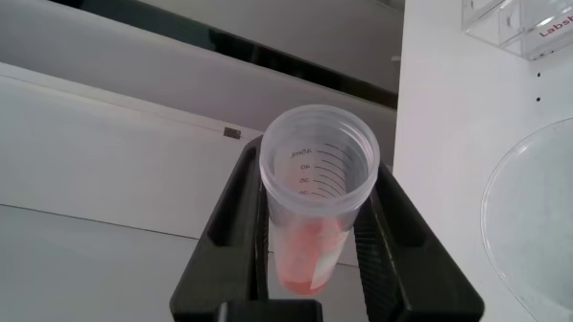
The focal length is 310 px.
Operator: So how far away from us is the spot at pixel column 222, row 4 in this picture?
Robot: 129.6 centimetres
Operator: For this image, determine the depth of the spot at pixel column 465, row 316.
Robot: 6.5 centimetres
Operator: Which is closer to where the photo was taken from, the spot at pixel column 356, row 35 or the spot at pixel column 492, row 241?
Robot: the spot at pixel column 492, row 241
Operator: If you measured from the camera, would the spot at pixel column 416, row 263 or the spot at pixel column 498, row 24 be closer?
Robot: the spot at pixel column 416, row 263
Operator: Give me the range from the camera to the spot at pixel column 526, row 125.
Robot: 25.4 centimetres
Operator: What's the distance between the spot at pixel column 498, row 24 and the spot at pixel column 492, row 241?
Robot: 17.5 centimetres
